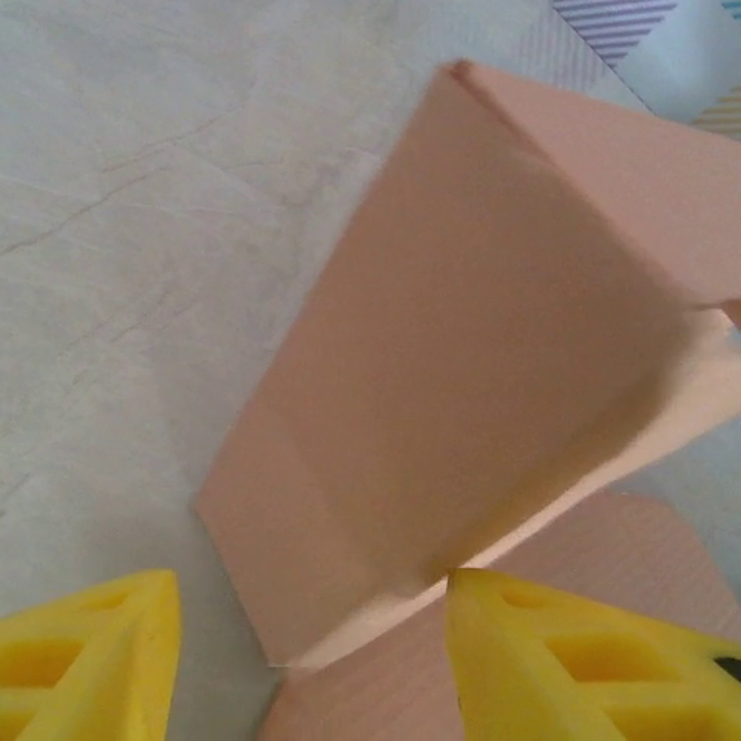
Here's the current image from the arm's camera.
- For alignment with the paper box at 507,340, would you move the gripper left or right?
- Right for the paper box at 507,340.
